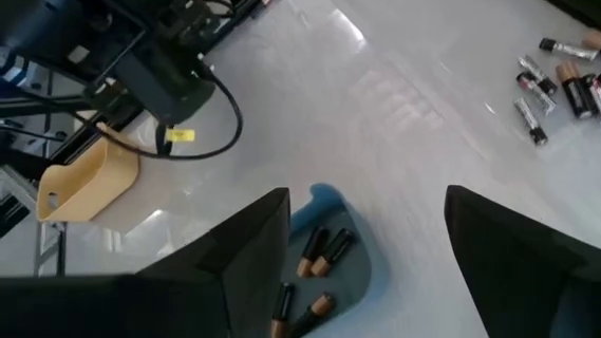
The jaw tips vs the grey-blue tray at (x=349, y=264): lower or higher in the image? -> higher
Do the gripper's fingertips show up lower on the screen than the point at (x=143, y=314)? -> no
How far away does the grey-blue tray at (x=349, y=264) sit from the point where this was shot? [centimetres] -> 31.4cm
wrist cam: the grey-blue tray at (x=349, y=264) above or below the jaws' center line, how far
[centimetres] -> down: 15.5cm
